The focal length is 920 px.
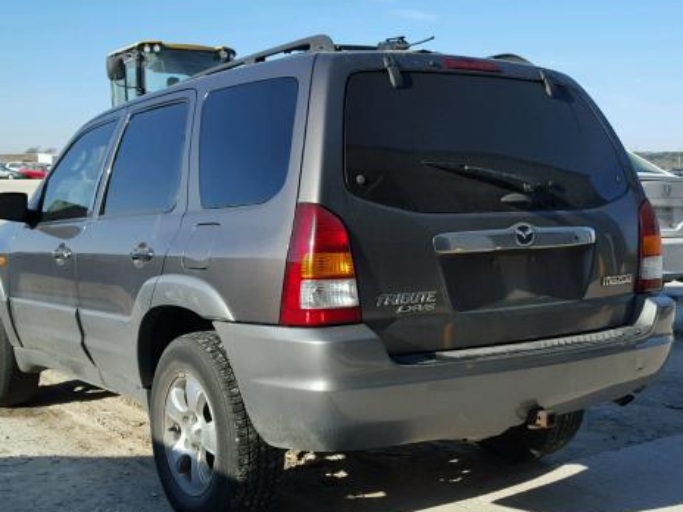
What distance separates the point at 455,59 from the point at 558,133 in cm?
59

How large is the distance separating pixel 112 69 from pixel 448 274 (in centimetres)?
1150

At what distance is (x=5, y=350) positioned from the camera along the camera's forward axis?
602 centimetres

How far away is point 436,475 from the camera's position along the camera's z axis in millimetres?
4820

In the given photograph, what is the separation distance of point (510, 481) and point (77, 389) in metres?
3.60

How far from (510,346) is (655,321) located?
2.82ft

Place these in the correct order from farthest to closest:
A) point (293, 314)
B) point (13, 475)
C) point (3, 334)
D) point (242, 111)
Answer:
point (3, 334), point (13, 475), point (242, 111), point (293, 314)

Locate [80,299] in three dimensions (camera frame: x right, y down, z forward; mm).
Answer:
(-1422, 237, 4979)

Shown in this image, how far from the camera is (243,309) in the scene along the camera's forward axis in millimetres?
3608

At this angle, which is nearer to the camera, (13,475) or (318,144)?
(318,144)

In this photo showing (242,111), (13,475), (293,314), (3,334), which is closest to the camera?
(293,314)

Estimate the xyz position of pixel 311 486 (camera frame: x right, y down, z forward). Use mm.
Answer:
(-154, 1175, 4636)

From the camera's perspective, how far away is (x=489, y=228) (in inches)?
146

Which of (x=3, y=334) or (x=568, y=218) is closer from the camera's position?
(x=568, y=218)

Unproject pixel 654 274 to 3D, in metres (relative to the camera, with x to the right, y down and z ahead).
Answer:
(1.48, 0.09, 4.34)

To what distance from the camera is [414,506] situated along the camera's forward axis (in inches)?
171

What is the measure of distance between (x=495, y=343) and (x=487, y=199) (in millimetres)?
596

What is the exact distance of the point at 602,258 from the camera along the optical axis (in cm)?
406

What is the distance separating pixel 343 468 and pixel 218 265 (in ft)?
5.48

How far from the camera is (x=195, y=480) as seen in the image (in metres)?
4.03

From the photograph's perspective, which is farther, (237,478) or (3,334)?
(3,334)

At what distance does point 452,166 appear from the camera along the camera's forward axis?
3.76 meters

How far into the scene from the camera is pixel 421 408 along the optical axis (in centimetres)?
348
